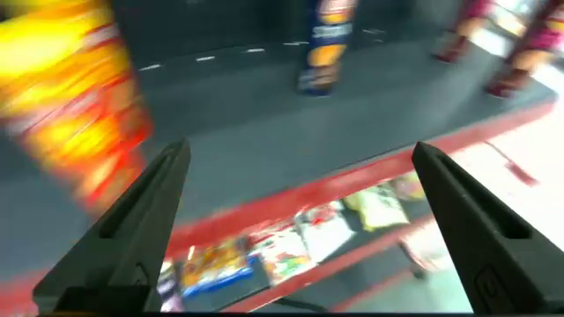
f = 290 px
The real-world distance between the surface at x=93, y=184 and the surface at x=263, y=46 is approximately 0.397 m.
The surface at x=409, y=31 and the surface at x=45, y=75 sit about 0.733 m from each other.
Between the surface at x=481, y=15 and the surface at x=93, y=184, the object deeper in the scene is the surface at x=481, y=15.
